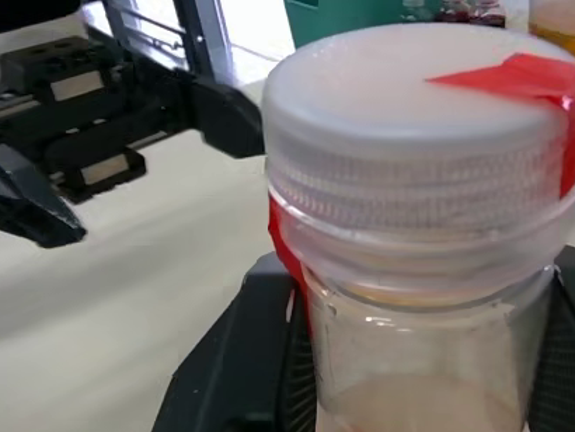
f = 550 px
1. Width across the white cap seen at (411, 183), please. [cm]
3.3 cm
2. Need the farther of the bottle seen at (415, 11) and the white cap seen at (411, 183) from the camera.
the bottle
